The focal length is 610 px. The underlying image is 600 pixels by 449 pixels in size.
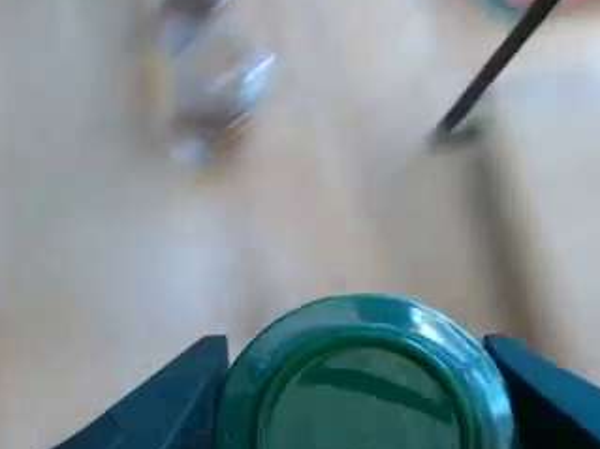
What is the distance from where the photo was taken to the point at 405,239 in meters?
0.326

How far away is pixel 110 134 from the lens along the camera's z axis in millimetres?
310

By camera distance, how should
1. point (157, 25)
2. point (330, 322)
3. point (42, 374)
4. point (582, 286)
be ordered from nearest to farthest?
point (330, 322), point (42, 374), point (582, 286), point (157, 25)

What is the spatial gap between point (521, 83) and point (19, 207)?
259mm

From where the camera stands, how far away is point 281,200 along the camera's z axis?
0.318 metres

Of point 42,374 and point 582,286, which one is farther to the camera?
point 582,286

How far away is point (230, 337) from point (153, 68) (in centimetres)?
15.1

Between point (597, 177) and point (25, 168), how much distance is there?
28.5cm

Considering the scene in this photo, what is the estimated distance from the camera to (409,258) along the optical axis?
32.2cm

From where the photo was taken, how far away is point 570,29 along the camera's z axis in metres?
0.418

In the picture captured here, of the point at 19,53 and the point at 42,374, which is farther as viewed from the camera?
the point at 19,53

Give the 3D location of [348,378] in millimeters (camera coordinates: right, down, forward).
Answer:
(6, 20, 77)

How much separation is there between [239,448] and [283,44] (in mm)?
308

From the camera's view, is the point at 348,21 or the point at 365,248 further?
the point at 348,21

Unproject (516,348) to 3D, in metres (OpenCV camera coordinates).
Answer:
(0.035, 0.020, 0.098)

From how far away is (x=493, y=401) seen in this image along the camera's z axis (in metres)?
0.079

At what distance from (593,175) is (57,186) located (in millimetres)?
267

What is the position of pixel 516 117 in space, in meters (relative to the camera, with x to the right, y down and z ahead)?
(0.111, -0.055, 0.316)

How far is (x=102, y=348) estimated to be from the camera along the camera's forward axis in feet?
0.882

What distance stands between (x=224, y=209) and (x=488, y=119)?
0.143 m

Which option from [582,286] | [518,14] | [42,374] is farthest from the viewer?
[518,14]

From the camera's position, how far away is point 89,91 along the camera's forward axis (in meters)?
0.317

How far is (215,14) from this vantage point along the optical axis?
0.354m
